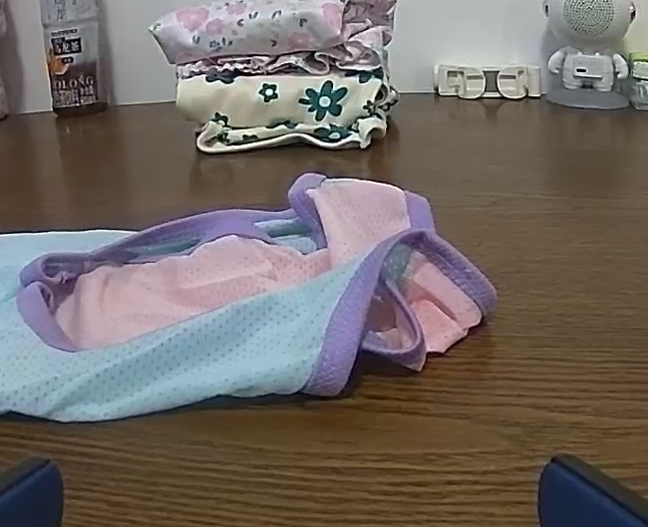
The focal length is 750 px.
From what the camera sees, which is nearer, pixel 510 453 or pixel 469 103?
pixel 510 453

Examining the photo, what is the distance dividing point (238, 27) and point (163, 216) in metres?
0.189

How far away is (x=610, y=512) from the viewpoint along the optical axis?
100 mm

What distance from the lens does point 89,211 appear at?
0.449 m

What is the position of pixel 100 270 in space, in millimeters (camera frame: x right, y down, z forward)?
(-99, 3, 323)

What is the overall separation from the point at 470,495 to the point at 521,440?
0.030 metres

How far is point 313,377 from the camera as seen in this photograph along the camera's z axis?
0.778 ft

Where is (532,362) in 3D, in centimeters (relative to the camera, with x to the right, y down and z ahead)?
(7.4, 3.5, 25.9)

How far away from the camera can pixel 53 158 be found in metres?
0.593

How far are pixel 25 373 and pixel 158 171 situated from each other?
0.301 m

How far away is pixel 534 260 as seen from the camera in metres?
0.341

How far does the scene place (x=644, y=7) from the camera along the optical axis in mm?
684

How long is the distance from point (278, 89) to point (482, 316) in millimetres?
312

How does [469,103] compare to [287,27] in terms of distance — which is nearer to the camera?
[287,27]

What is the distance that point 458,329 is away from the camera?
271 mm

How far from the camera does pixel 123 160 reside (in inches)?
22.38

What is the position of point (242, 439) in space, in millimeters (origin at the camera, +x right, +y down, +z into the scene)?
(-25, 55, 228)

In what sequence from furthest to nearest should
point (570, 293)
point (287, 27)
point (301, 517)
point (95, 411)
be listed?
point (287, 27) → point (570, 293) → point (95, 411) → point (301, 517)

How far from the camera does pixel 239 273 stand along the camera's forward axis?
1.027 feet

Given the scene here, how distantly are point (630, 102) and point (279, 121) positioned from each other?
1.139ft

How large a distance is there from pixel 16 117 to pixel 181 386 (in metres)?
0.658

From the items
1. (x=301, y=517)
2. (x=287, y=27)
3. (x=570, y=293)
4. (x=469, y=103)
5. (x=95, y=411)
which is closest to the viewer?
(x=301, y=517)

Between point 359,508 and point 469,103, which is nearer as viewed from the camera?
point 359,508
